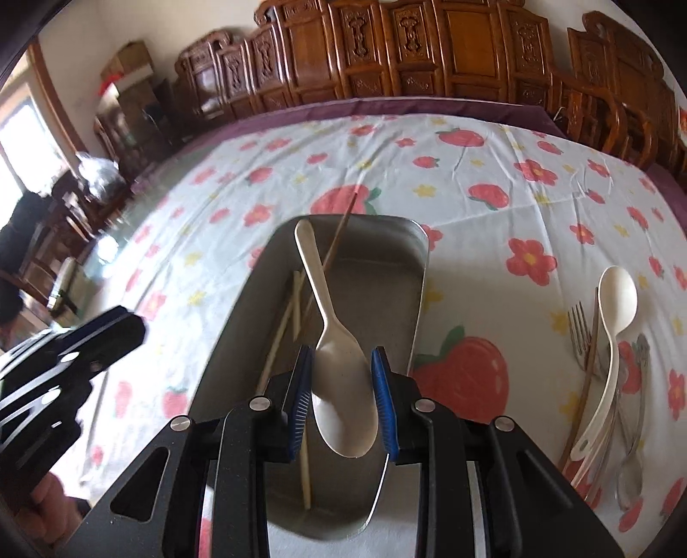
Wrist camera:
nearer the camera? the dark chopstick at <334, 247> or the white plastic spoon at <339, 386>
white plastic spoon
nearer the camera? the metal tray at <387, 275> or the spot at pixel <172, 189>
metal tray at <387, 275>
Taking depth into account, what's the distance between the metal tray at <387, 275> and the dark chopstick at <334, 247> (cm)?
5.0
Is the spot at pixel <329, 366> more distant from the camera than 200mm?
nope
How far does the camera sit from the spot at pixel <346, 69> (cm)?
84.3
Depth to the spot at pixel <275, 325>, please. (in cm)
21.2
